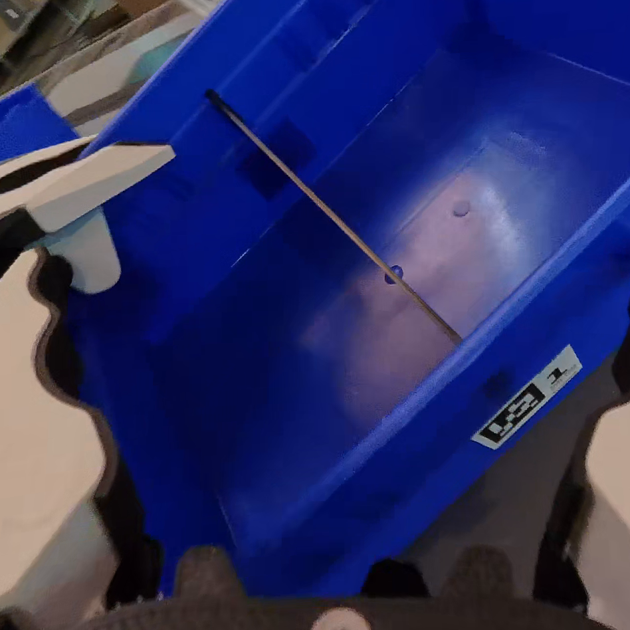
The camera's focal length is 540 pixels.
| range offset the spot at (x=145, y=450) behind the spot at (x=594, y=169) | 32 mm. |
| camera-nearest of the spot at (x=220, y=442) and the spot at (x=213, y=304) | The spot at (x=220, y=442). |
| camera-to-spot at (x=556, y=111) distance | 227 mm. |
